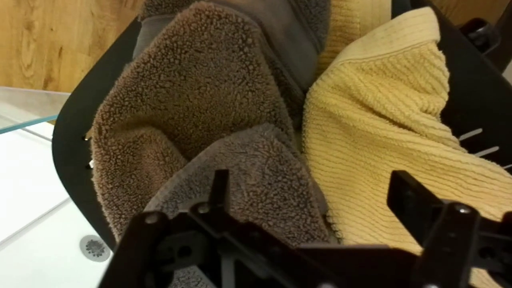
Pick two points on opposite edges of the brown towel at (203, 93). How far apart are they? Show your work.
Physical size: about 15.3 cm
Opposite edges: (93, 158), (264, 58)
Apparent size = sqrt((264 - 93)^2 + (158 - 58)^2) = 198 px
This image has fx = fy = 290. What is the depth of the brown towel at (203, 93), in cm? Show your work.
Depth = focal length * physical size / apparent size = 290 * 15.3 / 198 = 22.4 cm
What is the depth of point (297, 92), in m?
0.266
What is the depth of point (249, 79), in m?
0.221
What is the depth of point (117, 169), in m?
0.232
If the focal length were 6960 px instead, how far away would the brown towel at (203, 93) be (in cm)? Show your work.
Depth = focal length * physical size / apparent size = 6960 * 15.3 / 198 = 537.8 cm
